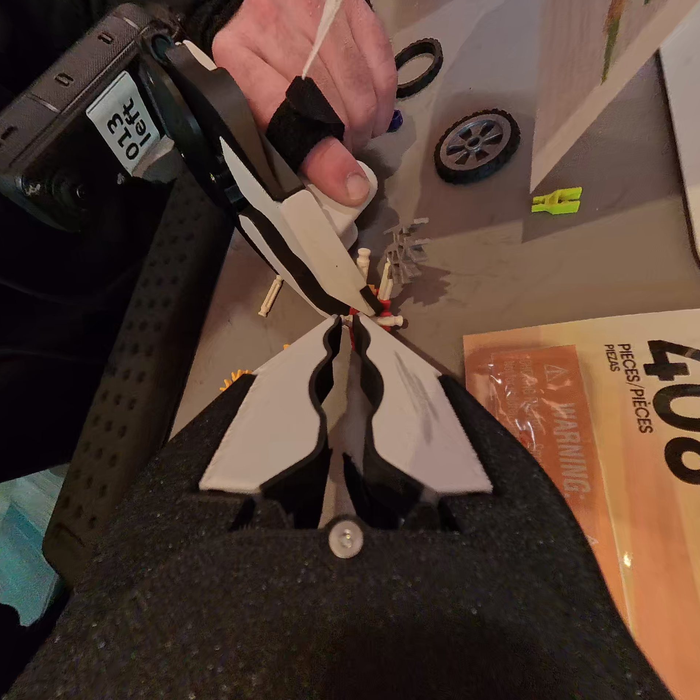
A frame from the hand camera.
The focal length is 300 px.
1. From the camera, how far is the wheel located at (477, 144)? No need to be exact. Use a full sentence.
The wheel located at (477, 144) has a depth from the camera of 18 cm.
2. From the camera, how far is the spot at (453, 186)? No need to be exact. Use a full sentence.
The spot at (453, 186) has a depth from the camera of 18 cm.
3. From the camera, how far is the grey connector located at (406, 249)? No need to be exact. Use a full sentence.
The grey connector located at (406, 249) has a depth from the camera of 18 cm.
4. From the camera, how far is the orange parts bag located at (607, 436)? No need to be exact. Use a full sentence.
The orange parts bag located at (607, 436) has a depth from the camera of 10 cm.
